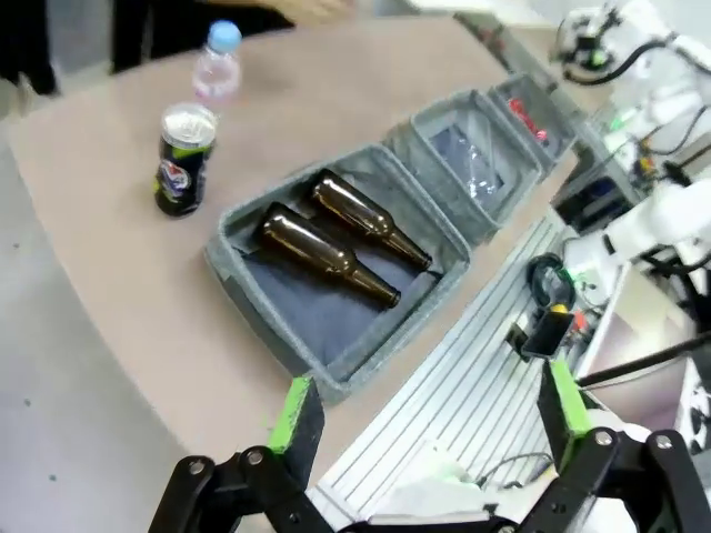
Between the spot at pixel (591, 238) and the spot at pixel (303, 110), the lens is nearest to the spot at pixel (303, 110).
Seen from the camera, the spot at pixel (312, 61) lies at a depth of six hundred sixty-seven millimetres.
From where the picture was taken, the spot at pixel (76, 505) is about eight hundred thirty-seven millimetres away.
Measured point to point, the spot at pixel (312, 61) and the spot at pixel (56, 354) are one thousand one hundred fourteen millimetres apart.
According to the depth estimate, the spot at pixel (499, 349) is seven hundred ninety-six millimetres from the camera.
